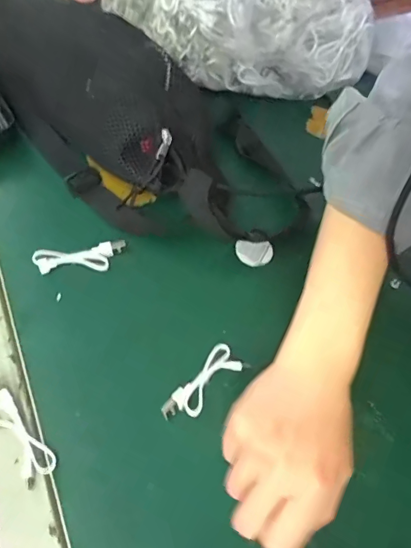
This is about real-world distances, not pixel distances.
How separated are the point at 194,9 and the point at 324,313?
0.992 ft

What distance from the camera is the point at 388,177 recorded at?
283 mm

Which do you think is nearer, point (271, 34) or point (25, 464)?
point (25, 464)

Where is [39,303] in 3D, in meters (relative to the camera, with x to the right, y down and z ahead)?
(-0.136, 0.025, 0.339)

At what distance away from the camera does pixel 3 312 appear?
332mm

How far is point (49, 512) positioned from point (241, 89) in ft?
1.419

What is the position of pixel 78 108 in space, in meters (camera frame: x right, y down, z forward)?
(-0.120, -0.156, 0.402)

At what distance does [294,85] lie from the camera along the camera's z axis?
1.602 ft

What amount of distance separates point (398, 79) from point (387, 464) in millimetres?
278

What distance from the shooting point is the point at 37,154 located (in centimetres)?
41.8

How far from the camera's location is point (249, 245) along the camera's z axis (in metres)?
0.382

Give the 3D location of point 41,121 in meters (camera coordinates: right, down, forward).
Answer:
(-0.162, -0.150, 0.419)

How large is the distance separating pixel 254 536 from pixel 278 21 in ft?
1.503

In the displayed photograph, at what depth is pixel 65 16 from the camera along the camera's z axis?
0.386 meters

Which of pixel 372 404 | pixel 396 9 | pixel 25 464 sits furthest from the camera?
pixel 396 9

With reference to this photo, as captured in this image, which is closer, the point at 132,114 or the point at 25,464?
the point at 25,464

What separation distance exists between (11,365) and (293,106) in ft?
1.306

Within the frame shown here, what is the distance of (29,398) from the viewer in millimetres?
302

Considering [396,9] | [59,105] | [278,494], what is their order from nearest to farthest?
1. [278,494]
2. [59,105]
3. [396,9]

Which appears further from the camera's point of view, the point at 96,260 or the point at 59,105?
the point at 59,105

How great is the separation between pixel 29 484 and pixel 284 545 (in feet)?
0.559

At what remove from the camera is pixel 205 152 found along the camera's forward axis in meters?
0.411

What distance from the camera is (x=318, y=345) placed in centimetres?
29.4
